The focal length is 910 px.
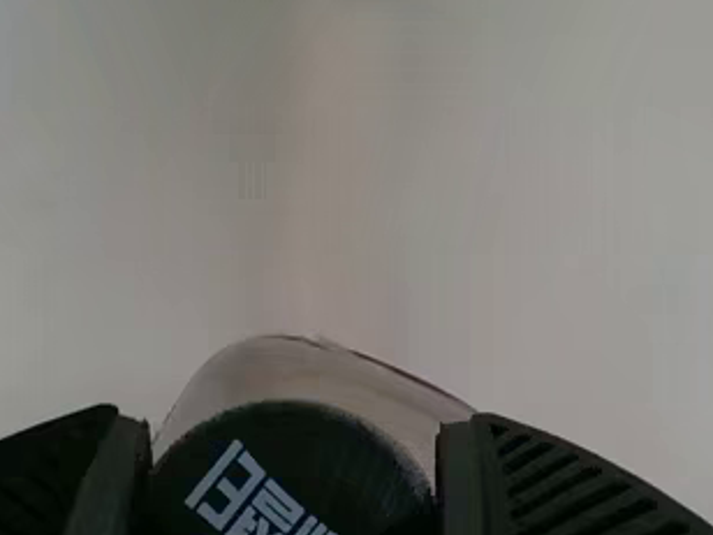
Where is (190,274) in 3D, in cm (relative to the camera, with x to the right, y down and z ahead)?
(-6.0, 0.3, 33.0)

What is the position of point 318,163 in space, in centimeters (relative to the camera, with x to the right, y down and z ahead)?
(-1.4, -3.9, 34.6)

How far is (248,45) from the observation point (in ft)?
1.19

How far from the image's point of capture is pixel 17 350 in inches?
12.57

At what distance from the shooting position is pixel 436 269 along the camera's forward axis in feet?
1.09

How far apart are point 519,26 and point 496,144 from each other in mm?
53

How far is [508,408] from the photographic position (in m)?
0.31

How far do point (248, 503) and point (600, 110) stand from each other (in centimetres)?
28.5

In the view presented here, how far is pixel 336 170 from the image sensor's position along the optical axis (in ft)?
1.13

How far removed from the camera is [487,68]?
0.36 metres

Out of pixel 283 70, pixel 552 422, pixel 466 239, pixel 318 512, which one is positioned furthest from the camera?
pixel 283 70

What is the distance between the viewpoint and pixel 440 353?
0.32 metres

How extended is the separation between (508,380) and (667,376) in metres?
0.06

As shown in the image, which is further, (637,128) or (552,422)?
(637,128)

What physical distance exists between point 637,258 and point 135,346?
185 millimetres

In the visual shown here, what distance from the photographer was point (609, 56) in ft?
1.19

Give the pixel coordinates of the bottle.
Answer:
(288, 367)

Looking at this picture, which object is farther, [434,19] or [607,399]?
[434,19]
